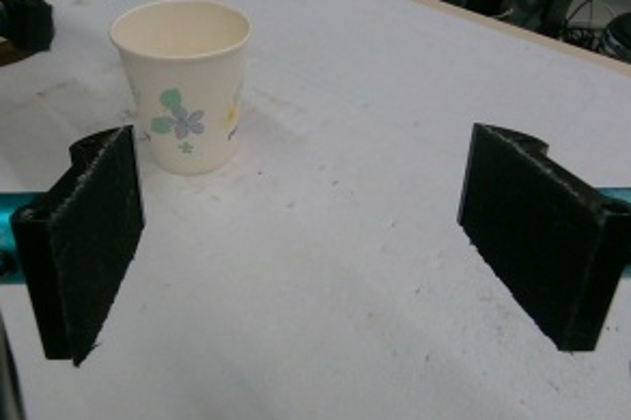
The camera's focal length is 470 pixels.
What's your best estimate of how long the cup is?
A) 9.8 cm
B) 47.2 cm
C) 103.5 cm
D) 21.6 cm
A)
For a two-finger grasp, how wide is the cup?
A) 5.8 cm
B) 16.5 cm
C) 27.7 cm
D) 9.8 cm
A)
What's the distance to the cup from the camera position?
A) 41.8 cm
B) 27.1 cm
B)
